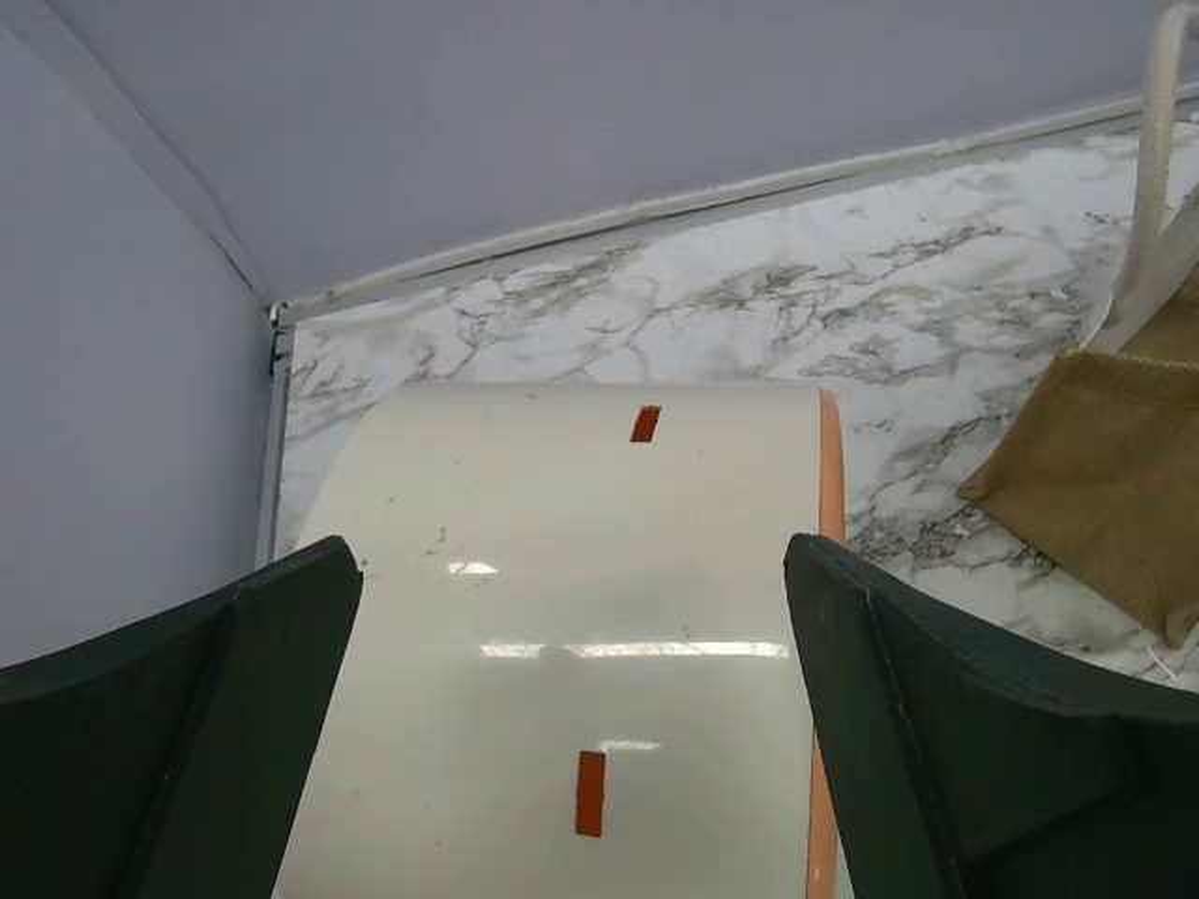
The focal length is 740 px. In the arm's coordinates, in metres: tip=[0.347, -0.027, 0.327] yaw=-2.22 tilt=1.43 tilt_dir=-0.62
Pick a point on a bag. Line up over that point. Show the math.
Bag: at (1093, 472)
Going straight down, the gripper lands at: (616, 638)
Gap right in the image ≈ 0.230 m
Gap up in the image ≈ 0.133 m
Image right, in the arm's axes = (cos(yaw), sin(yaw)) = (cos(-2.22), sin(-2.22)) = (-0.605, -0.797)
Image up, in the arm's axes = (-sin(yaw), cos(yaw)) = (0.797, -0.605)
Move = gap right × image right + gap up × image up = 0.230 × (-0.605, -0.797) + 0.133 × (0.797, -0.605) = (-0.033, -0.264) m
Target = tip + move = (0.347, -0.027) + (-0.033, -0.264) = (0.314, -0.291) m
Distance to move = √((-0.033)² + (-0.264)²) = 0.266 m
Lined up before the move (within 0.02 m)? 0.266 ≥ 0.02, so no
